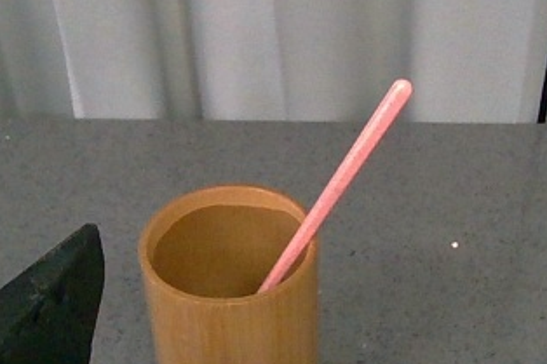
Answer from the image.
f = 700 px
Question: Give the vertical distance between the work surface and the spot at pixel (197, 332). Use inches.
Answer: 4.4 inches

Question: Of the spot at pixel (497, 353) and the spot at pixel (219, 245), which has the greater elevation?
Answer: The spot at pixel (219, 245)

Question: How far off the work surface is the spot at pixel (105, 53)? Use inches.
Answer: 2.8 inches

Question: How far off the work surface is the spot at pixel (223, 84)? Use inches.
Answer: 1.4 inches

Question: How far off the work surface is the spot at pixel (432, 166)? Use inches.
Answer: 0.0 inches

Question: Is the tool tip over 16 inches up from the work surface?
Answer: No

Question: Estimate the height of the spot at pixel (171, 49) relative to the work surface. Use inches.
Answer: 2.3 inches

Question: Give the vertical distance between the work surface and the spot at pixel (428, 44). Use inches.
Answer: 3.1 inches

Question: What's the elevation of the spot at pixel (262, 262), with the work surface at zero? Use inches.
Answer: 3.6 inches

